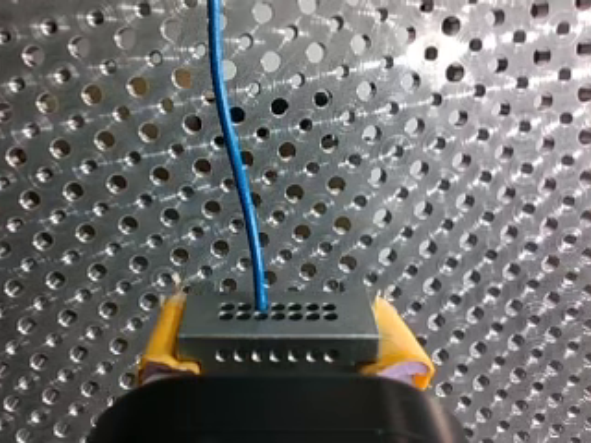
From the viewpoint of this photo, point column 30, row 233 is 0.255 meters away.
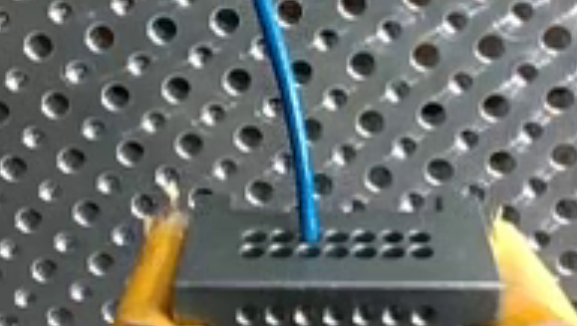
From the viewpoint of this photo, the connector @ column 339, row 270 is 0.114 meters away.
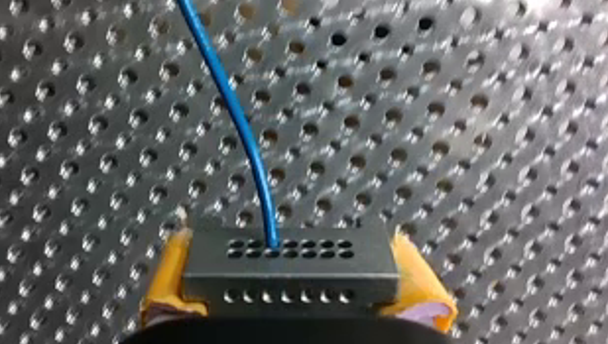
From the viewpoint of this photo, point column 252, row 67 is 0.276 meters away.
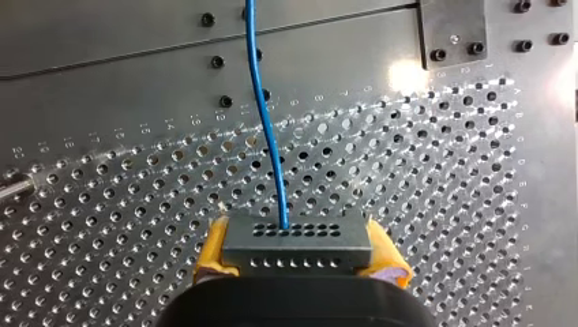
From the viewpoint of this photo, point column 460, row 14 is 0.319 meters away.
